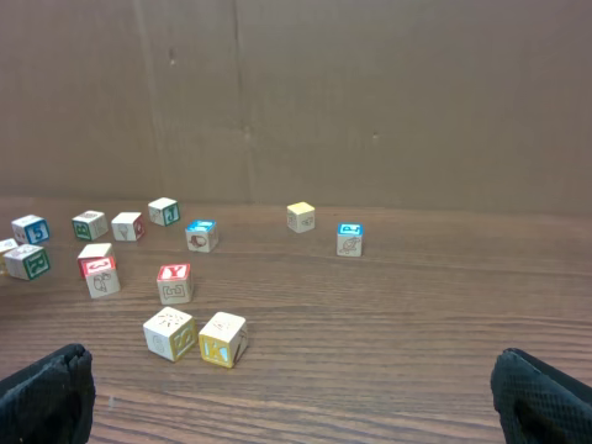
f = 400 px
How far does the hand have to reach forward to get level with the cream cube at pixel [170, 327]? Estimated 19.5 cm.
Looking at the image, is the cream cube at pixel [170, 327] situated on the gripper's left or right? Left, no doubt.
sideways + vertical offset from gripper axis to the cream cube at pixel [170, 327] Shift 11.2 cm to the left and 15.0 cm down.
